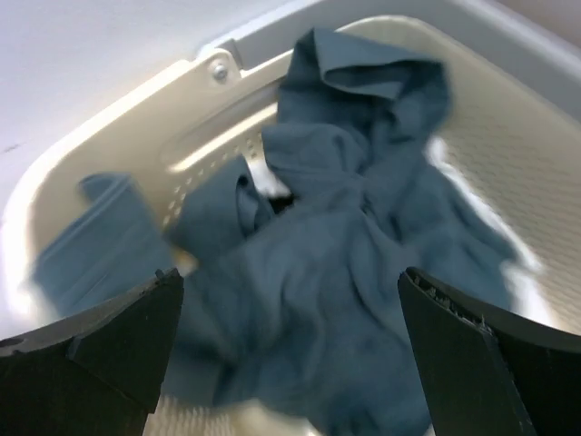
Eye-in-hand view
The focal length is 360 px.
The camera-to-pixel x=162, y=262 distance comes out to 0.168 m.
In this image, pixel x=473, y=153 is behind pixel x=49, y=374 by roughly 0.175 m.
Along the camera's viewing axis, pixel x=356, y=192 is 0.232 m out.
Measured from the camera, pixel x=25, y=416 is 0.062 m away.
